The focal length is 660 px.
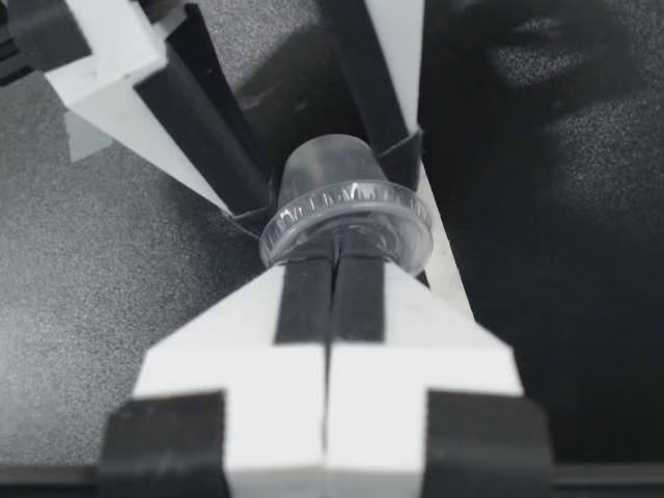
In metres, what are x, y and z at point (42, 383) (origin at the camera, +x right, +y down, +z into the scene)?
(-0.101, 0.044, 0.231)

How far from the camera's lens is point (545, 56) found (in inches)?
7.65

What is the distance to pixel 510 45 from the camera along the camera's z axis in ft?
0.65

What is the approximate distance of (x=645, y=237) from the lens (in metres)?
0.17

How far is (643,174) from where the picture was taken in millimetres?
178

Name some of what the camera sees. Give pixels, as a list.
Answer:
- lid [349,223]

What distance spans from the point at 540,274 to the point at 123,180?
0.15 meters

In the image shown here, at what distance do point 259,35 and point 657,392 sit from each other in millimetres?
168

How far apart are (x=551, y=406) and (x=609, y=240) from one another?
0.155 feet

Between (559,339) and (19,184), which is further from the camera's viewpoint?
(19,184)

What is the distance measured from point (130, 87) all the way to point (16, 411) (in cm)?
15.5

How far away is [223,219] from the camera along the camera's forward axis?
0.22 metres

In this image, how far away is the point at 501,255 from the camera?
0.19 m

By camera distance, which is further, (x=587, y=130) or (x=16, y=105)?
(x=16, y=105)

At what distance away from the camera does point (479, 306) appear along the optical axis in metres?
0.19

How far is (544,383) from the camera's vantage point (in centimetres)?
17.6

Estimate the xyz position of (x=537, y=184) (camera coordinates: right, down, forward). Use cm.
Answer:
(5.9, -2.1, 18.7)
